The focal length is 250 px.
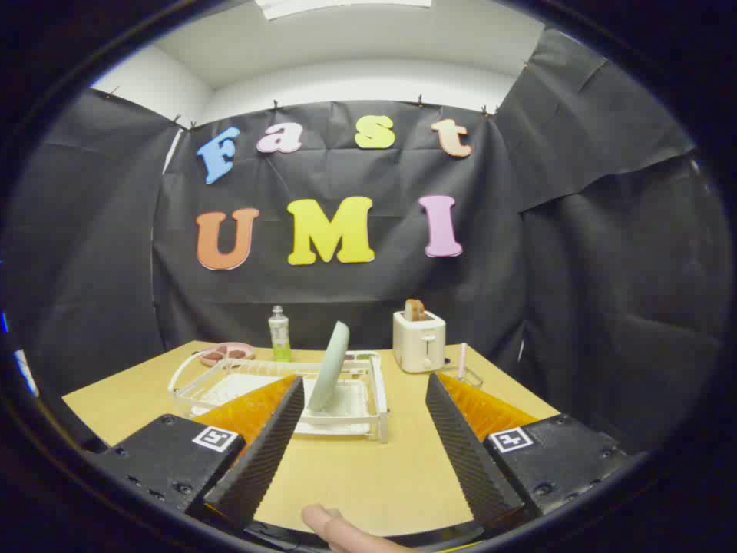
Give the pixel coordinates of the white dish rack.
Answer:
(375, 399)

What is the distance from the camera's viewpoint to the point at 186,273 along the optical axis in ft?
3.10

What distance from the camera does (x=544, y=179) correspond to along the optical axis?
79.1 centimetres

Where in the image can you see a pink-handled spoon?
(462, 360)

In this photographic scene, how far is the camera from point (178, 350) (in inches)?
29.02

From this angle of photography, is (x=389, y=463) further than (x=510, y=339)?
No

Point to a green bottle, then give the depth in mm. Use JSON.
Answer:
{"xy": [280, 334], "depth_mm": 705}

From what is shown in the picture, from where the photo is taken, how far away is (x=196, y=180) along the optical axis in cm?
95.4

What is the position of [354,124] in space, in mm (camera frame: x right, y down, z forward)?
(-71, -861, 991)

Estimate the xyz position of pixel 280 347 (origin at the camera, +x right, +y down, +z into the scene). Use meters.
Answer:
(-0.273, 0.251, 0.705)

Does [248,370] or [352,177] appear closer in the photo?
[248,370]

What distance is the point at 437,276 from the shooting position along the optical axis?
1.00 m

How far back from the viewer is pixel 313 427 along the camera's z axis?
0.36 m

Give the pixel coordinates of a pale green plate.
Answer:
(330, 365)

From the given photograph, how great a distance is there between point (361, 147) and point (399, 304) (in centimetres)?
82.7

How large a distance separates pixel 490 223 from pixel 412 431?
100.9 centimetres

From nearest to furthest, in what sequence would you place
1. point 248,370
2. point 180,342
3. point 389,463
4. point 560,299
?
point 389,463 < point 248,370 < point 560,299 < point 180,342

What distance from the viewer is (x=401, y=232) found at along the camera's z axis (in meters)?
1.00

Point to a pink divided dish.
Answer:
(226, 353)

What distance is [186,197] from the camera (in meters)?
0.95

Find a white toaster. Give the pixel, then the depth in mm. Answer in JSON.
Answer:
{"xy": [418, 340], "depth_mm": 641}

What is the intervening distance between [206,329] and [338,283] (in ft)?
2.23

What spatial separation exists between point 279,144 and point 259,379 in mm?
1136
